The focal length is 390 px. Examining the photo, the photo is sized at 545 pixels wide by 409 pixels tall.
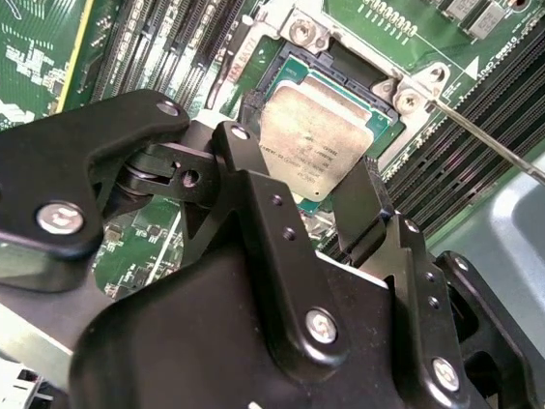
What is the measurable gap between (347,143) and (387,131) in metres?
0.021

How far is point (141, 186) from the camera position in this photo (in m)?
0.107

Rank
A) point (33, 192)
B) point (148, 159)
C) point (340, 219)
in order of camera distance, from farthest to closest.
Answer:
point (340, 219)
point (148, 159)
point (33, 192)

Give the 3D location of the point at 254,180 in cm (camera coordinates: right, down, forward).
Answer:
(-0.4, -0.6, 9.3)

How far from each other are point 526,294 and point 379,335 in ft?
0.318

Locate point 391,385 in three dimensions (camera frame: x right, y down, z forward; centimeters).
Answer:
(2.3, 3.5, 7.2)

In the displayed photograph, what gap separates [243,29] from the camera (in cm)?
13.1

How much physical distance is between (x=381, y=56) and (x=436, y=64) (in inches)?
0.84

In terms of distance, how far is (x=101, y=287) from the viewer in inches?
8.50

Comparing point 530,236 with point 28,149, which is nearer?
point 28,149

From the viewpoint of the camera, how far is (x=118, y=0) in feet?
0.392

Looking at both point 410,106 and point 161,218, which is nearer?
point 410,106

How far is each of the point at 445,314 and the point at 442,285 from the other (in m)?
0.012

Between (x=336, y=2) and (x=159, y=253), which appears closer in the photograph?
(x=336, y=2)

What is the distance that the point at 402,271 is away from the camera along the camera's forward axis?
0.330 ft

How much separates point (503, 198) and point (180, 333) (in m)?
0.165

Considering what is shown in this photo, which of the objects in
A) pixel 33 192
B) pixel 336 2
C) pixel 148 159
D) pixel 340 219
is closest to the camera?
pixel 33 192

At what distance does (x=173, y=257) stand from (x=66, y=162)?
132 mm

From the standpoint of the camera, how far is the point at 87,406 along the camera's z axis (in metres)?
0.051

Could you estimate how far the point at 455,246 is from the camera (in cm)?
18.2

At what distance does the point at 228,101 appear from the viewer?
0.146m

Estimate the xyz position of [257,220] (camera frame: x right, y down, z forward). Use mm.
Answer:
(-3, 4, 82)

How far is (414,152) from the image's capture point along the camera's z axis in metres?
0.161
